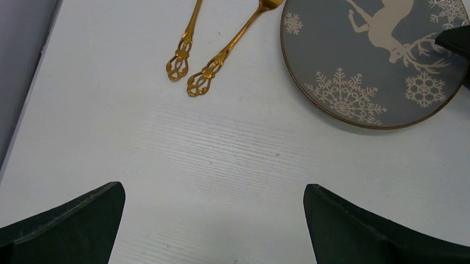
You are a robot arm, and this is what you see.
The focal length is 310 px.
Aligning the TCP with the plate at column 369, row 41 requires a shift to the right.
Measured along the approach axis, the fingertips are short of the plate at column 369, row 41 by 24.1 cm.
